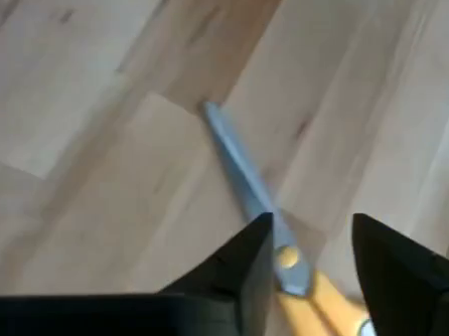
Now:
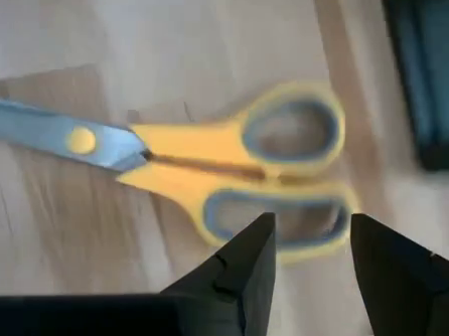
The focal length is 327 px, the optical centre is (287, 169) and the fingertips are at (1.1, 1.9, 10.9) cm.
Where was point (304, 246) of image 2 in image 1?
out of view
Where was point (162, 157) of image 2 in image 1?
[316, 302]
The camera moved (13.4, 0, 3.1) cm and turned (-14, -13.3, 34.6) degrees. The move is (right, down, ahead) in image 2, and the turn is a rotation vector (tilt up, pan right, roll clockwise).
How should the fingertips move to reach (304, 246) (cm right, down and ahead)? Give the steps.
Match in image 1: out of view, so can't triangulate
Depth by eye ≈ 15.2 cm
Right of the camera = (x - centre x) · depth / focal length = (304 - 287) · 15.2 / 327 = 0.8 cm
Down from the camera = (y - centre y) · depth / focal length = (246 - 169) · 15.2 / 327 = 3.6 cm
From the fingertips = (right, down, depth) - fingertips = (0.8, 3.6, 15.2) - (1.1, 1.9, 10.9) = (-0.3, 1.7, 4.3) cm
Would the fingertips close on that exact spot? no
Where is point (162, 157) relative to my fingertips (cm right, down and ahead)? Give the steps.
Match in image 1: (316, 302)
Lens distortion: small
With the camera's turn undone = (316, 302) rotated by (14, 13.3, -34.6) degrees = (437, 164)
Disparity in x = 437 - 162 = 275 px
Pixels from centre = 437 - 287 = 150 px
Depth = (focal length · move right - pixels from centre · move ahead) / disparity = (327 · 13.4 - 150 · 3.1) / 275 = (4381.8 - 465) / 275 = 3916.8 / 275 = 14.2 cm
Right of the camera = (x - centre x) · depth / focal length = (162 - 287) · 14.2 / 327 = -5.4 cm
Down from the camera = (y - centre y) · depth / focal length = (157 - 169) · 14.2 / 327 = -0.5 cm
From the fingertips = (right, down, depth) - fingertips = (-5.4, -0.5, 14.2) - (1.1, 1.9, 10.9) = (-6.5, -2.4, 3.3) cm
Would the fingertips close on that exact spot? no
